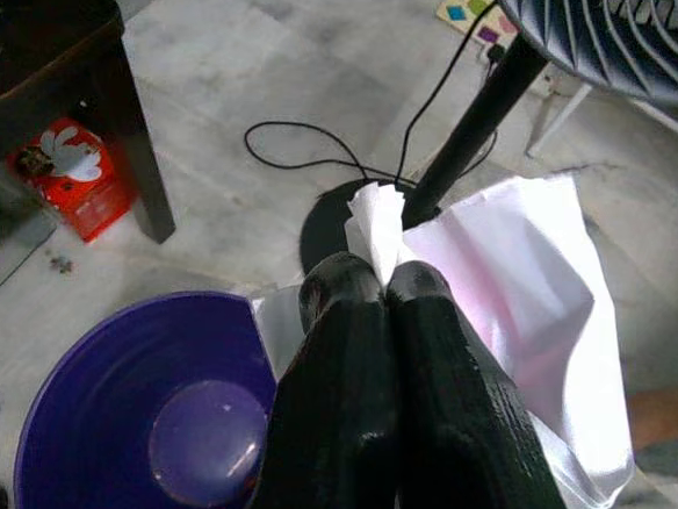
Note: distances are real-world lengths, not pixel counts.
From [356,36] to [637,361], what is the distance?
84.4 centimetres

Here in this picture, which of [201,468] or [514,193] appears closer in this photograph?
[514,193]

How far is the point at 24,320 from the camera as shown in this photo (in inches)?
27.46

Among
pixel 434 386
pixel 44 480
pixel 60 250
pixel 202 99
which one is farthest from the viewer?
pixel 202 99

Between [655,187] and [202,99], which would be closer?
[202,99]

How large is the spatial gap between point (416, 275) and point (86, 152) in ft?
2.317

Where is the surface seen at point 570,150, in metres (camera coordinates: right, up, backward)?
(0.495, 0.221, -1.008)

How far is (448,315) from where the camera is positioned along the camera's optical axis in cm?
7.2

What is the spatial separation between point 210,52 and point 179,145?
21.3cm

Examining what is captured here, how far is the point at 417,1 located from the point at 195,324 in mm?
927

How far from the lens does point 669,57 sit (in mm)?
252

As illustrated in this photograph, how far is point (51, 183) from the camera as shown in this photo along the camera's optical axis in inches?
25.46

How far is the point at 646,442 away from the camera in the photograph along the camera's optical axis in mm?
758

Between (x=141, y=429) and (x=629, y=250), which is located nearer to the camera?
(x=141, y=429)

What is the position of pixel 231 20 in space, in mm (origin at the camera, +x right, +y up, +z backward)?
(-216, 468, -945)

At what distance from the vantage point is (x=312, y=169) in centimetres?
86.9

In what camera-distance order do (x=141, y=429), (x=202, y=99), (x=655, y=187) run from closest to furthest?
(x=141, y=429) → (x=202, y=99) → (x=655, y=187)

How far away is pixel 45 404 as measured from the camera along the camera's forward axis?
38.7cm

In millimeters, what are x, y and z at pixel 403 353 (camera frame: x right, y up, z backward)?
(9, -15, -69)

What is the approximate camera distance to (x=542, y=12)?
0.872 feet

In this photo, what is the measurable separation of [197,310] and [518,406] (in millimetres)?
436

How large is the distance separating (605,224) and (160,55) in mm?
934

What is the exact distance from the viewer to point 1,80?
33.8cm
